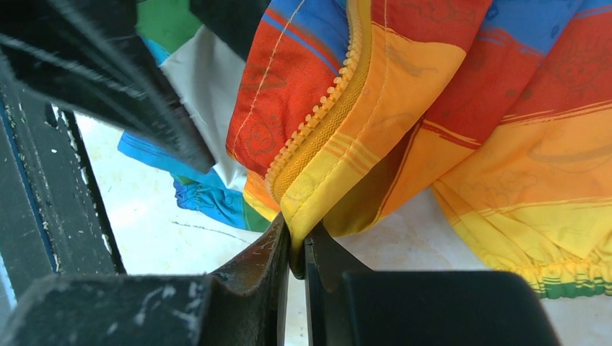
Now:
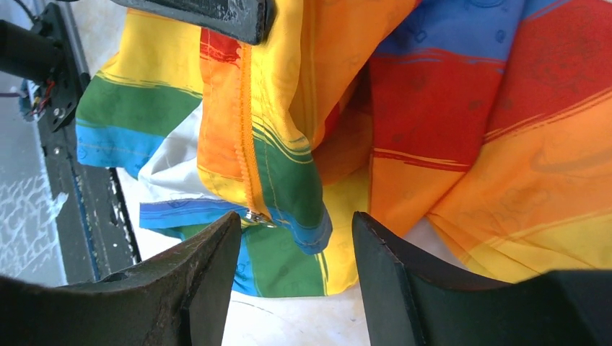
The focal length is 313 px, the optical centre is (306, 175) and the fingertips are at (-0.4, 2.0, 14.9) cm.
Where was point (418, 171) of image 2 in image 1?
[447, 145]
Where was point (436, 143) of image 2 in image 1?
[468, 122]
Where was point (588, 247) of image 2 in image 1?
[553, 226]
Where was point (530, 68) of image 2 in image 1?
[556, 67]
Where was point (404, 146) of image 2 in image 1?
[446, 121]
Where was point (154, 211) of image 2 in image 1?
[144, 142]
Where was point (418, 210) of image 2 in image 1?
[432, 177]
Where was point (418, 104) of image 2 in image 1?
[471, 82]
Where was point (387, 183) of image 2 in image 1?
[420, 151]
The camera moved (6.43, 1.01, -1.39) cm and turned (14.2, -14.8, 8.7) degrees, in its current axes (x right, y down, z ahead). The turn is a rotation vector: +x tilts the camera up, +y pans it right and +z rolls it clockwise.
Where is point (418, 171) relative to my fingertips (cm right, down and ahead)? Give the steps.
Same point in image 1: (447, 145)
Lens distortion: small
Corrected for the turn = (447, 145) rotated by (-14.2, 14.8, -8.7) degrees = (558, 193)
Parallax in x = 558 − 418 = 140 px
Pixels from centre = 558 − 306 = 252 px
Depth = (focal length × move right − pixels from centre × move ahead) ÷ parallax = (313 × 6.43 − 252 × (-1.39)) ÷ 140 = (2012.59 − (-350.28)) ÷ 140 = 2362.87 ÷ 140 = 16.9 cm
Right of the camera = (x − centre x) × depth ÷ focal length = (418 − 306) × 16.9 ÷ 313 = 6.0 cm
Down from the camera = (y − centre y) × depth ÷ focal length = (171 − 175) × 16.9 ÷ 313 = -0.2 cm
From the fingertips = (right, down, depth) − fingertips = (6.0, -0.2, 16.9) − (-0.4, 2.0, 14.9) = (6.4, -2.2, 2.0) cm
If I closed now, would that point be between the fingertips? no
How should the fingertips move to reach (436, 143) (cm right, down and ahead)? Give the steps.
Same point in image 1: (468, 122)
Lens distortion: small
Corrected for the turn = (468, 122) rotated by (-14.2, 14.8, -8.7) degrees = (577, 163)
Parallax in x = 577 − 436 = 141 px
Pixels from centre = 577 − 306 = 271 px
Depth = (focal length × move right − pixels from centre × move ahead) ÷ parallax = (313 × 6.43 − 271 × (-1.39)) ÷ 141 = (2012.59 − (-376.69)) ÷ 141 = 2389.28 ÷ 141 = 16.9 cm
Right of the camera = (x − centre x) × depth ÷ focal length = (436 − 306) × 16.9 ÷ 313 = 7.0 cm
Down from the camera = (y − centre y) × depth ÷ focal length = (143 − 175) × 16.9 ÷ 313 = -1.7 cm
From the fingertips = (right, down, depth) − fingertips = (7.0, -1.7, 16.9) − (-0.4, 2.0, 14.9) = (7.4, -3.7, 2.0) cm
If I closed now, would that point be between the fingertips? no
